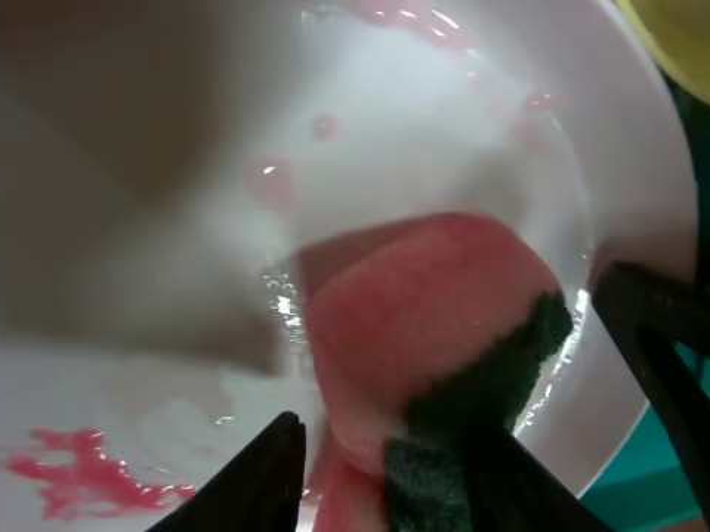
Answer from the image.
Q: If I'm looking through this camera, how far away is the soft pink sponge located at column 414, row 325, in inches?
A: 3.5 in.
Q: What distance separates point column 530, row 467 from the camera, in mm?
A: 68 mm.
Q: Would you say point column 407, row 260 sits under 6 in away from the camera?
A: Yes.
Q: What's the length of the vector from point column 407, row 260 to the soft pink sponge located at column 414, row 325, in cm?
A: 1.3 cm.
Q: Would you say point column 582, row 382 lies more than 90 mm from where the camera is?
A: Yes.
